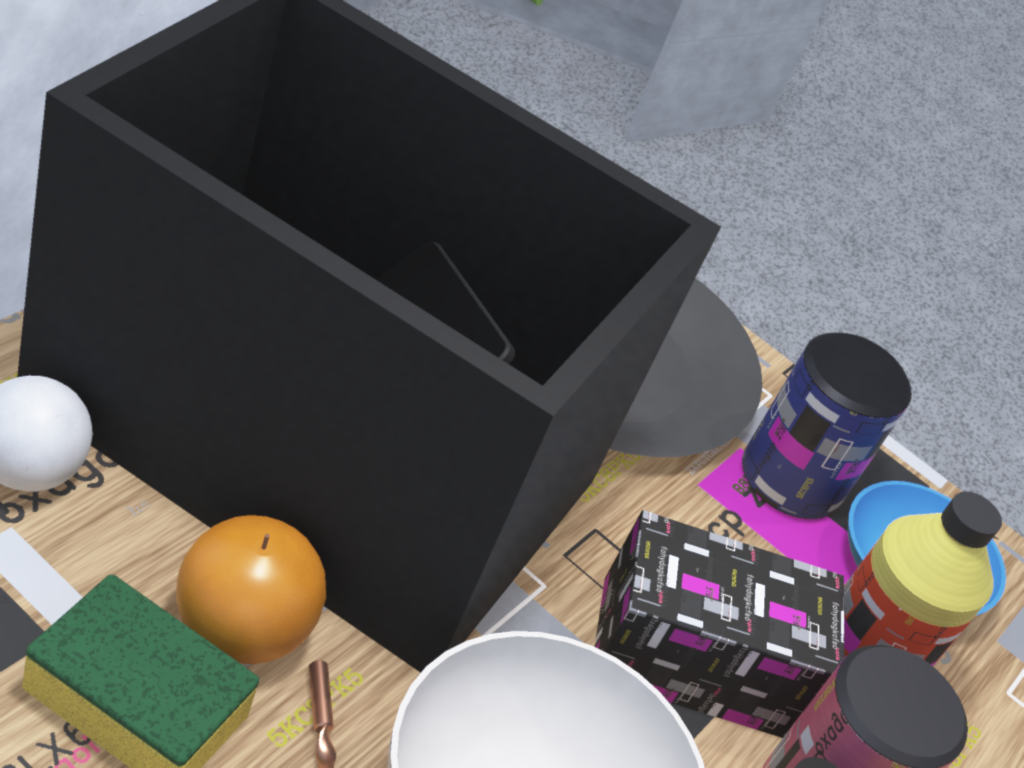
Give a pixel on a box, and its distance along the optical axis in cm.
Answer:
(722, 623), 85.3 cm

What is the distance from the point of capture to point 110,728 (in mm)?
753

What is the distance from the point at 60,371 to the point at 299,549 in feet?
0.61

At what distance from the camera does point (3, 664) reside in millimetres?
785

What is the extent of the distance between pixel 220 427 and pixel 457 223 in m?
0.20

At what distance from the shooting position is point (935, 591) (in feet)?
2.81

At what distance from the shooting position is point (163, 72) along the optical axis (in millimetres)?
822

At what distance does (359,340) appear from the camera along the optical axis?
742 millimetres

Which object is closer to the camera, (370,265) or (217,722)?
(217,722)

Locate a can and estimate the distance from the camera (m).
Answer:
(826, 425), 0.968 m

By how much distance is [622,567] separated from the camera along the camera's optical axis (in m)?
0.90

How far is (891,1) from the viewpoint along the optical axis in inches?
140.97

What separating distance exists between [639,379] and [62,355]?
1.086 ft

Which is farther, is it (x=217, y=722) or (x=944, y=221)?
(x=944, y=221)

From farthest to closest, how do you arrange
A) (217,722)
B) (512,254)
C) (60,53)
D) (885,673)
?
(60,53)
(512,254)
(885,673)
(217,722)

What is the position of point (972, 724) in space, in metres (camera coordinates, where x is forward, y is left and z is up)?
(0.947, -0.283, -0.209)

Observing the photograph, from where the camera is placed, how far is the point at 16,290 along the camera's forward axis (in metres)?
1.34

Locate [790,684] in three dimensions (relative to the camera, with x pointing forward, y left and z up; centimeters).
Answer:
(86.2, -15.6, -16.8)

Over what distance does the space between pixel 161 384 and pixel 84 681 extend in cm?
16.9
